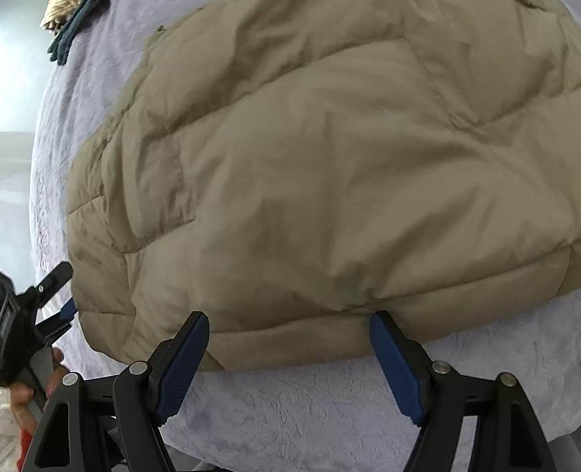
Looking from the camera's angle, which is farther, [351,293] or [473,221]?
[351,293]

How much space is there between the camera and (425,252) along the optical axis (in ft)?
0.282

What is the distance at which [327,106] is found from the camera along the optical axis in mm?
92

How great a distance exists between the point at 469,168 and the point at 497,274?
42 millimetres

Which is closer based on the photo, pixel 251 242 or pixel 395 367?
pixel 395 367

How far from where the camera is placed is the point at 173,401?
67mm

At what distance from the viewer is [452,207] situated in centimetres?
8.0

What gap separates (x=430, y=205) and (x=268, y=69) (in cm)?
9.3

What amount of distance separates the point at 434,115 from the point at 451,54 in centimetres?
3.5

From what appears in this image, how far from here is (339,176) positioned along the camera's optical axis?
0.096 m

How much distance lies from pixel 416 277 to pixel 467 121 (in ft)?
0.221

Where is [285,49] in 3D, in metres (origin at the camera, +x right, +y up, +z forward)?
(-0.002, 0.088, 0.099)

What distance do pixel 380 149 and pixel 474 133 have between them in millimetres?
43

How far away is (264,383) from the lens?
0.154 meters

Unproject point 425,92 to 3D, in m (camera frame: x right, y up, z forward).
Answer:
(0.054, 0.058, 0.082)

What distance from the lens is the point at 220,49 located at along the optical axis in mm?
103

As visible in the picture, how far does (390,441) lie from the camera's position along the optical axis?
4.58 inches

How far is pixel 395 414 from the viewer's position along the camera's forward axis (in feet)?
0.379

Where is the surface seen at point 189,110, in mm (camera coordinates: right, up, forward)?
(-55, 69, 123)

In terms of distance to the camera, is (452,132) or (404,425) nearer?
(452,132)

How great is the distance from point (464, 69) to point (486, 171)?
0.046 metres
